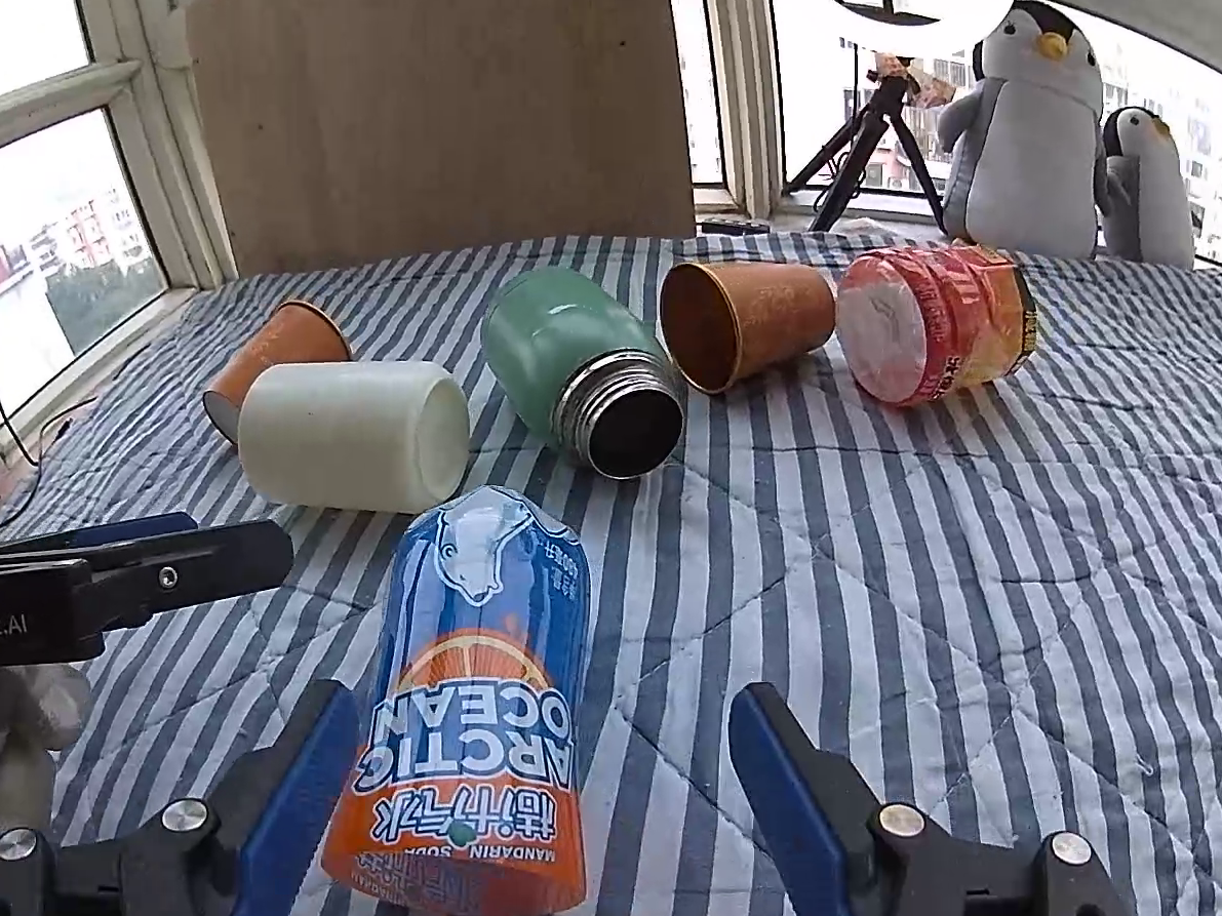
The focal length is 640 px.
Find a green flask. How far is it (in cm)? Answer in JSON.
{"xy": [580, 371], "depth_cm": 26.2}
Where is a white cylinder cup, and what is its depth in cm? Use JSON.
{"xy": [354, 448], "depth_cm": 26.7}
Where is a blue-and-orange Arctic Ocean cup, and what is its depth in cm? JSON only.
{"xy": [482, 715], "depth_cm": 12.2}
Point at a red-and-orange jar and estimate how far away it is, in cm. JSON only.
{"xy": [934, 325], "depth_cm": 24.8}
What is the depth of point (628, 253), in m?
0.514
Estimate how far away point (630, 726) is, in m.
0.199
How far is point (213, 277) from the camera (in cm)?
76.8
